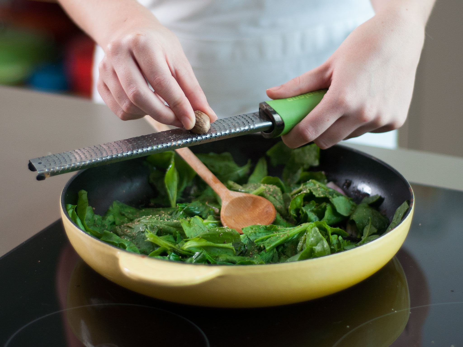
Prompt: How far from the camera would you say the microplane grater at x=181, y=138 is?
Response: 53.5 centimeters

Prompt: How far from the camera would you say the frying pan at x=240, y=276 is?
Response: 45.9 centimeters

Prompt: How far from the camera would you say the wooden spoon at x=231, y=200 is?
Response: 62.5 centimeters

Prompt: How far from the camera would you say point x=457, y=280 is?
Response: 54.5 centimeters

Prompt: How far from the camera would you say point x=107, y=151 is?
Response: 50.8 centimeters

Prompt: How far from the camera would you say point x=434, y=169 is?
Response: 76.6 centimeters

